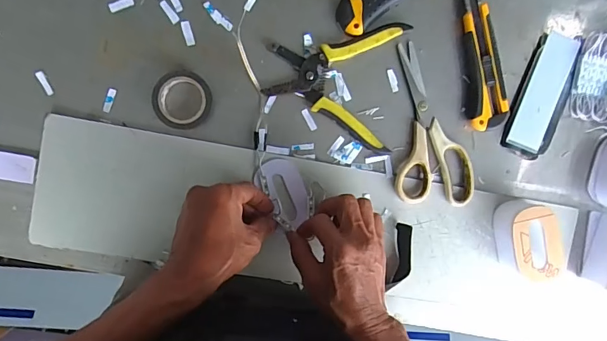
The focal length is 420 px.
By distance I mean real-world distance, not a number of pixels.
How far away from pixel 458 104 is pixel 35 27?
1.526ft

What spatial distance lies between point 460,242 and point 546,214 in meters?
0.095

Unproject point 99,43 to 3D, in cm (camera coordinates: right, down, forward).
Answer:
(-21.4, -13.3, 44.4)

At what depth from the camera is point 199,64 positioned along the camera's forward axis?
455 mm

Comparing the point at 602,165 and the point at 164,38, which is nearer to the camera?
the point at 164,38

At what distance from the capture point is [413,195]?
1.574 ft

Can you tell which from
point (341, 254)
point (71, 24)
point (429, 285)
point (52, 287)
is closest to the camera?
point (341, 254)

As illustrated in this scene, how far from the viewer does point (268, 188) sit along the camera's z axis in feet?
1.512

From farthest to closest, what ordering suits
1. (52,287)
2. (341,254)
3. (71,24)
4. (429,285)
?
(52,287), (429,285), (71,24), (341,254)

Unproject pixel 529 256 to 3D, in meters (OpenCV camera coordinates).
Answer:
(0.246, 0.093, 0.460)

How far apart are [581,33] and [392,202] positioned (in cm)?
29.3

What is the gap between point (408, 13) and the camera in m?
0.473

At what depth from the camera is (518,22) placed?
0.484m

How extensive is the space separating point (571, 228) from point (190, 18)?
502mm

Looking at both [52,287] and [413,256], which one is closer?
[413,256]

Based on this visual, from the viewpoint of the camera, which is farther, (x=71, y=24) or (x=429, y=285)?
(x=429, y=285)

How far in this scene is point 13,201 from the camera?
444mm

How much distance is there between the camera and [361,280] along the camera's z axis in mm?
393

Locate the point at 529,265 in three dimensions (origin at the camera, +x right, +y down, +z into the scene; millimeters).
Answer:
(245, 103, 458)

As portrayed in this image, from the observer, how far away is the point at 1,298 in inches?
44.91

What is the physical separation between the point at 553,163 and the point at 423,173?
0.520 feet

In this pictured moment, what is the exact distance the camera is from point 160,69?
0.447m

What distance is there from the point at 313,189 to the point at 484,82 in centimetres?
22.3
